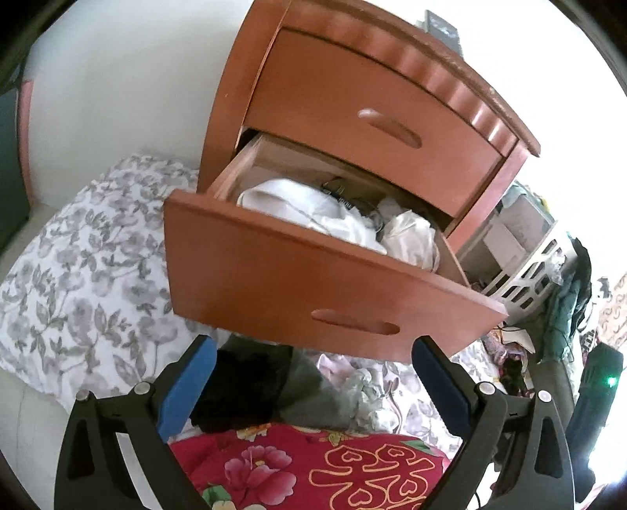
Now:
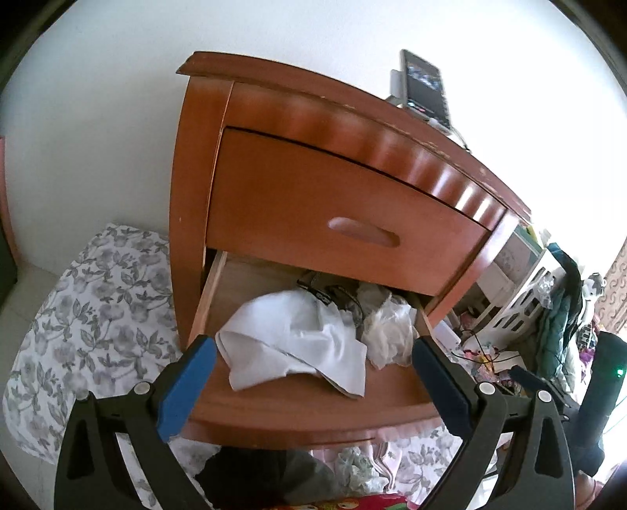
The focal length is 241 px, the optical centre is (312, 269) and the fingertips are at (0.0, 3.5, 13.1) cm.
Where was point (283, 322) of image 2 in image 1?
[307, 206]
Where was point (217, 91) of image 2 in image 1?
[279, 3]
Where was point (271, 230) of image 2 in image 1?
[308, 113]
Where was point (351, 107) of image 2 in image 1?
[382, 19]
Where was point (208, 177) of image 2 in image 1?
[260, 62]
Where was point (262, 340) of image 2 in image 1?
[287, 201]
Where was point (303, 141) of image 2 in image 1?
[343, 44]
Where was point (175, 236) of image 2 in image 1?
[217, 112]
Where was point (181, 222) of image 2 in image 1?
[226, 98]
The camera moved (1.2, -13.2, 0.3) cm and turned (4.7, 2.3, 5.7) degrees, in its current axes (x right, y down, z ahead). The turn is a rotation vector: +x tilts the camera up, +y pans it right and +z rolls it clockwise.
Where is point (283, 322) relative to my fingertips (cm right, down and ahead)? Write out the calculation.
Match in image 1: (307, 206)
Lens distortion: small
Corrected for the turn = (307, 206) rotated by (-4.7, -2.3, -5.7) degrees = (292, 228)
Shift in y = 228 - 322 = -94 px
Pixels from centre = 228 - 269 = -41 px
Depth = (focal length * move down - pixels from centre * move ahead) / shift = (241 * (-13.2) - (-41) * 0.3) / (-94) = (-3181.2 - (-12.3)) / (-94) = -3168.9 / (-94) = 33.7 cm
Right of the camera ~ -4.1 cm
Down from the camera ~ 7.6 cm
Offset = (right, down, depth) - fingertips = (-4.1, 7.6, 33.7) - (0.0, 3.5, 13.1) = (-4.1, 4.1, 20.6) cm
If I closed now, would that point be between the fingertips? no
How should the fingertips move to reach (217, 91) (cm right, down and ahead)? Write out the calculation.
Match in image 1: (279, 3)
Lens distortion: too large to triangulate
Depth by eye ~ 16.1 cm
Right of the camera ~ -8.6 cm
Down from the camera ~ -16.1 cm
Offset = (right, down, depth) - fingertips = (-8.6, -16.1, 16.1) - (0.0, 3.5, 13.1) = (-8.6, -19.6, 3.0) cm
If I closed now, would that point be between the fingertips? no
